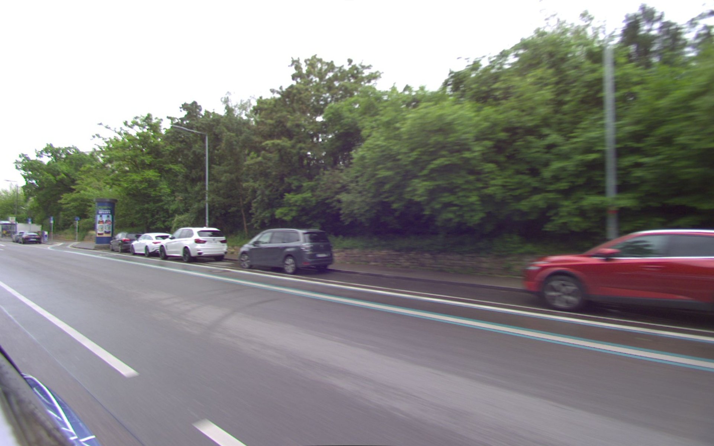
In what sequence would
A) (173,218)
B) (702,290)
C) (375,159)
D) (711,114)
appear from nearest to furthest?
(702,290) < (711,114) < (375,159) < (173,218)

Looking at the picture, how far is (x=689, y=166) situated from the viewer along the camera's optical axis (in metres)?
8.31

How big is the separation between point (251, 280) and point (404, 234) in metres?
8.48

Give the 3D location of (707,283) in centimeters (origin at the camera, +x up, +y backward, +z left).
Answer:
(-96, -597, -574)

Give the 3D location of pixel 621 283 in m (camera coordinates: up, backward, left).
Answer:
(-1.10, -6.78, -4.92)

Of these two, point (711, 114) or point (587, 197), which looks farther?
point (587, 197)

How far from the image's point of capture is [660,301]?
253 inches

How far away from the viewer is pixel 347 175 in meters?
17.3

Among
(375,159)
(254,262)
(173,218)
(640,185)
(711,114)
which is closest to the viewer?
(711,114)

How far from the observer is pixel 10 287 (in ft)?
32.6

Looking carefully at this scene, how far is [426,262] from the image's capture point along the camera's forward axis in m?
14.2

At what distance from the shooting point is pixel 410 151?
11920 millimetres

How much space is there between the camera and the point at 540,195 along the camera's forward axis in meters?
10.8

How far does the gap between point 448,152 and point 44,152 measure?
76887mm

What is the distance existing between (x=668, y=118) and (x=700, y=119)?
5.67 feet

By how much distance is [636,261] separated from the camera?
6.66 metres

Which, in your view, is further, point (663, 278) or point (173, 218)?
point (173, 218)

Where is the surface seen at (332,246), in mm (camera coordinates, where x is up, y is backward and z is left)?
(-917, -14162, 734)

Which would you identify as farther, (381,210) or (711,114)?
(381,210)

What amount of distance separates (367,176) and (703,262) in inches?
402

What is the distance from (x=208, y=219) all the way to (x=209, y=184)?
4.34 meters

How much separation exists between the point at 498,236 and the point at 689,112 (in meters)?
6.60

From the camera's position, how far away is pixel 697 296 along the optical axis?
19.9 feet
